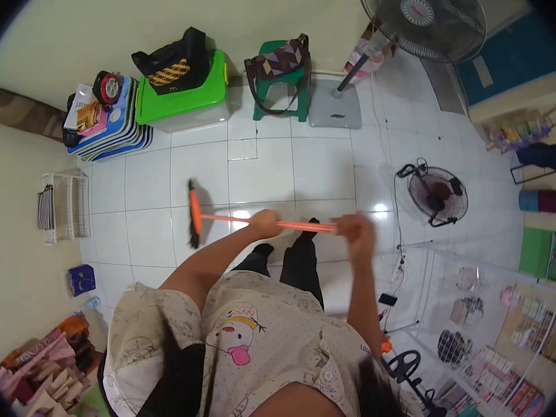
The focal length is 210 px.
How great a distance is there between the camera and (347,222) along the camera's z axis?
1.301ft

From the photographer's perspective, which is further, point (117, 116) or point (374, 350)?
point (117, 116)

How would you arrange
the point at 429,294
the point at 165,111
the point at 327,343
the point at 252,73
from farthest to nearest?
1. the point at 429,294
2. the point at 165,111
3. the point at 252,73
4. the point at 327,343

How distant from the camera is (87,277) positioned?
3.793ft

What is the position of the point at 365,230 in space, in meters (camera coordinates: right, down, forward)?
(0.165, 0.040, 0.377)

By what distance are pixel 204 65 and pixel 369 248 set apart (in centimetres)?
107.3

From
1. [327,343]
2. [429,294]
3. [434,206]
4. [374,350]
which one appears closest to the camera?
[327,343]

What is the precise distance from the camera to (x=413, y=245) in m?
1.306

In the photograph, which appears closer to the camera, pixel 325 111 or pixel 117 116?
pixel 117 116

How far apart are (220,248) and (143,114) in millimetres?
977

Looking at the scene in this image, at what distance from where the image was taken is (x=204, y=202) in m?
1.266

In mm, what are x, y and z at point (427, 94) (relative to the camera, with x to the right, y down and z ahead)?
(1281, -997, 1306)

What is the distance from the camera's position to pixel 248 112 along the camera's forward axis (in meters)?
1.253

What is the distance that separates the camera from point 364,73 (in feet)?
3.978

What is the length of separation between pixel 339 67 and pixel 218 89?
0.805 metres

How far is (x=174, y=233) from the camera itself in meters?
1.233

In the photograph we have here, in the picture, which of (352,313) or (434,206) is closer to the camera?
(352,313)

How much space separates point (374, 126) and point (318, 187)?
24.08 inches

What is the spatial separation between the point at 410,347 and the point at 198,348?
2089mm

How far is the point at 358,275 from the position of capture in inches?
15.10

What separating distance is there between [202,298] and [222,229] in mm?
935

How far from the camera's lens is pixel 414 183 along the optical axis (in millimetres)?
1223

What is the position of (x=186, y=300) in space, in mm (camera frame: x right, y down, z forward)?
(-119, 119, 241)
